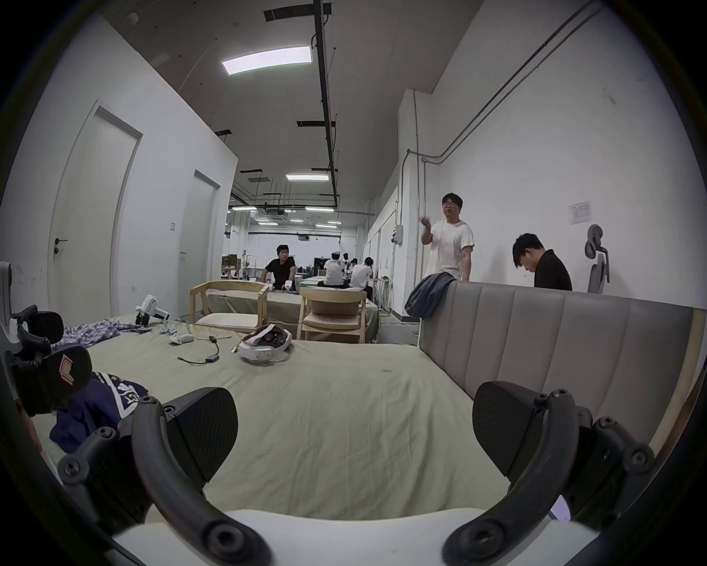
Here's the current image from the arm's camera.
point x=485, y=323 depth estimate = 0.55m
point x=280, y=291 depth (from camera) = 3.19m
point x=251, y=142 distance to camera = 5.41m
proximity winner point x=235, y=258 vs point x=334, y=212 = point x=235, y=258
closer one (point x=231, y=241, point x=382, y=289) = point x=382, y=289
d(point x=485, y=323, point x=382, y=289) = 4.77m
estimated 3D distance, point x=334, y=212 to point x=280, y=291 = 5.00m
